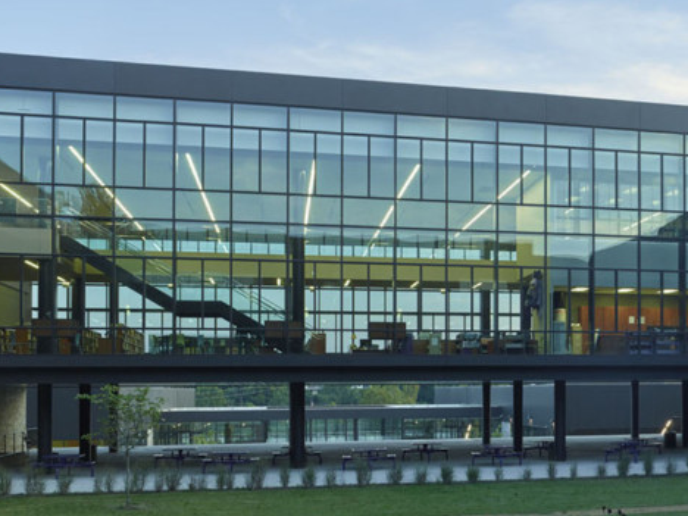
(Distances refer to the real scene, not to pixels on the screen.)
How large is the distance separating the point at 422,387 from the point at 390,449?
620 inches

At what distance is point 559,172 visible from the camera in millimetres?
35746

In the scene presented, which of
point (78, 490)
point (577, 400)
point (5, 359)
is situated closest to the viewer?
point (78, 490)

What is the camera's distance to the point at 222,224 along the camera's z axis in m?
35.0

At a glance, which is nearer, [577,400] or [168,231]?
[168,231]

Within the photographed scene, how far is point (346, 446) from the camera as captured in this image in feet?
131

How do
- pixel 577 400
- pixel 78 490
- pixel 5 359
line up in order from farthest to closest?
pixel 577 400 > pixel 5 359 > pixel 78 490

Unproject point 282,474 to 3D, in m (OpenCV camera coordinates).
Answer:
(-1.36, 5.36, 27.47)

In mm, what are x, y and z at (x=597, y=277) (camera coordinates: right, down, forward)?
(8499, 608, 35289)

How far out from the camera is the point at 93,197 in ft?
114

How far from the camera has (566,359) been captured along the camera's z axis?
32313 mm

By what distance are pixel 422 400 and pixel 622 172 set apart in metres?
19.1

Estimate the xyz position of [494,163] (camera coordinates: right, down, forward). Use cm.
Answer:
(503, -314, 3553)

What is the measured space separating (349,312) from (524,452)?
23.5 feet

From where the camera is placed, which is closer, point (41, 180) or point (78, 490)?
point (78, 490)

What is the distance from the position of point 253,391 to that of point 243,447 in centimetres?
1346

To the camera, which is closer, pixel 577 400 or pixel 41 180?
pixel 41 180

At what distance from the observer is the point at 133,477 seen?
26891mm

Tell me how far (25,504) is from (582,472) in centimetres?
1308

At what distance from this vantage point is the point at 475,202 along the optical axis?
3544 cm

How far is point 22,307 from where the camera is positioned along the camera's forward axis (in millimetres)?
35367

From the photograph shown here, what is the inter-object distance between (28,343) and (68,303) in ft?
8.79

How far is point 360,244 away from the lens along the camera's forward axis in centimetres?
3521
